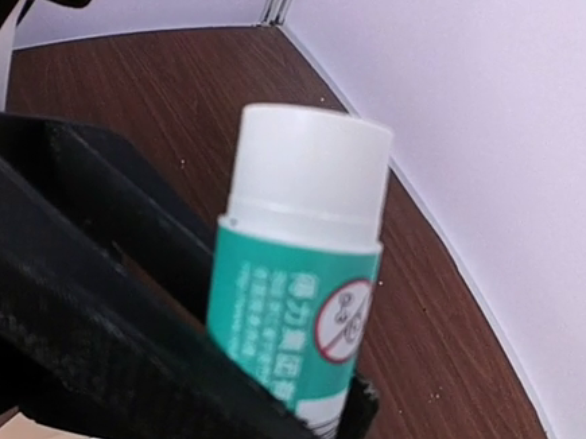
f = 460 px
The longest side of the green glue stick is approximately thirty-one millimetres.
The Euclidean distance from the green glue stick at (298,247) to the white cap at (310,166) measures nine millimetres.
The estimated width of the green glue stick is nineteen millimetres.
The green glue stick sits forty-eight millimetres from the camera.
The span of the white cap at (310,166) from edge to edge is eighteen millimetres.
